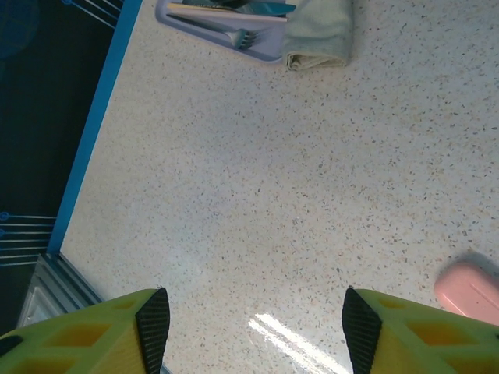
Operator: If the image were rotated 180 degrees, which side would the pink case near (x=466, y=291) be on, right or left?
Robot: left
Operator: If air were blown at the pink case near (x=466, y=291) from the photo's middle outward, which way would the pink case near (x=466, y=291) be pushed, left or right?
Robot: right
